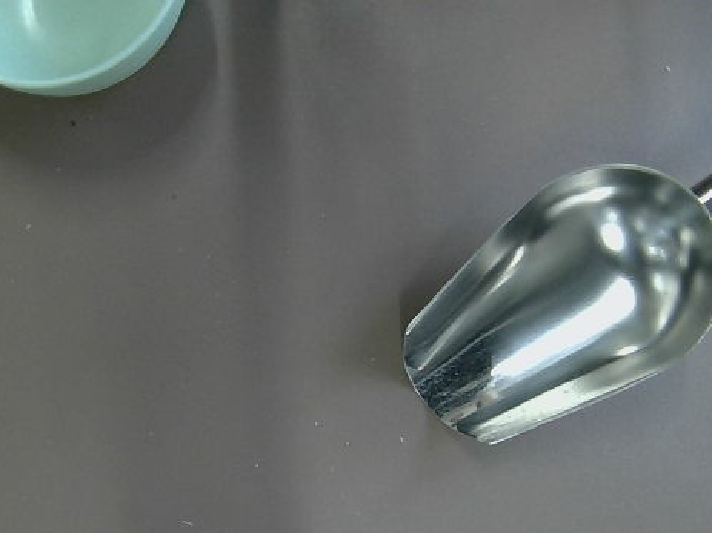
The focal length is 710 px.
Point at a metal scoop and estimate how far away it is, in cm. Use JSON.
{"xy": [568, 298], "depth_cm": 32.9}
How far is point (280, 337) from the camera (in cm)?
36.4
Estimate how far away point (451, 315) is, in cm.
33.6
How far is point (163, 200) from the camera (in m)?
0.367
